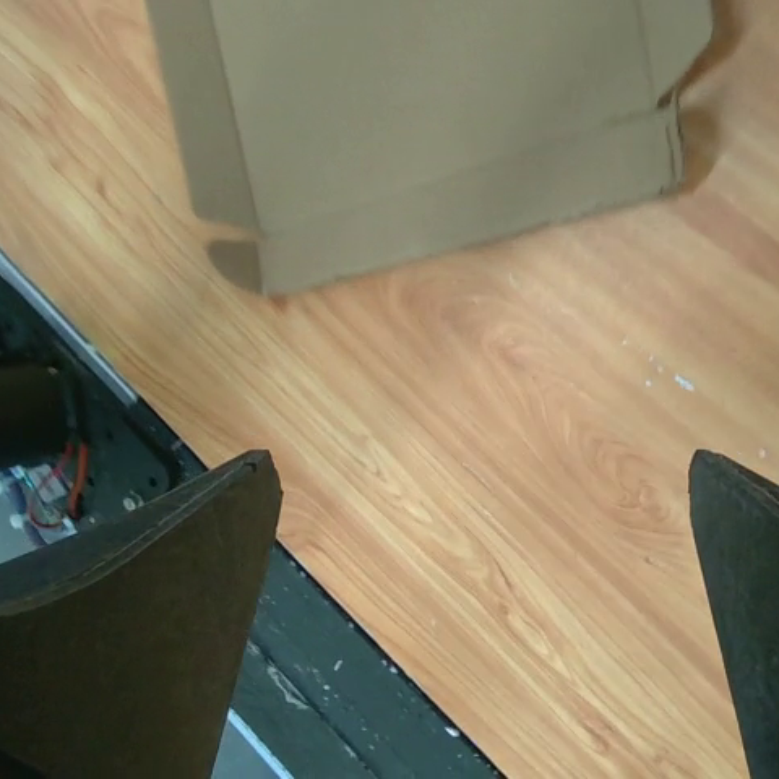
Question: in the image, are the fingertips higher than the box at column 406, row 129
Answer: no

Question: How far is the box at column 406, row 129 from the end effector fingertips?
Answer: about 190 mm

